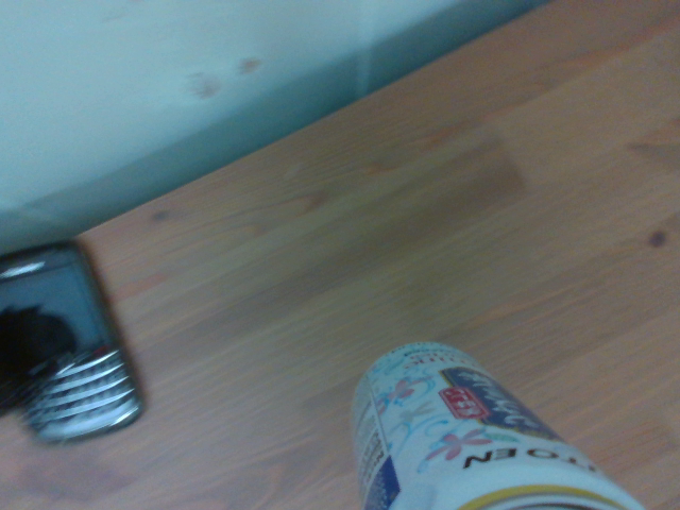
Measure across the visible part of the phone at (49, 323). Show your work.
Real size: about 10.8 cm
Edges: (30, 251), (81, 439)
Size in the image = sqrt((81 - 30)^2 + (439 - 251)^2) = 195 px
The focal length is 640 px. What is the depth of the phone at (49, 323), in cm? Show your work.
Depth = focal length * real size / size in the image = 640 * 10.8 / 195 = 35.4 cm
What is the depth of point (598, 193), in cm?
36.2
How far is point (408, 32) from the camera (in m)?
0.44
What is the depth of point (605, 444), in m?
0.35
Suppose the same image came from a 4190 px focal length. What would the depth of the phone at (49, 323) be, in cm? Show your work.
Depth = focal length * real size / size in the image = 4190 * 10.8 / 195 = 232.1 cm
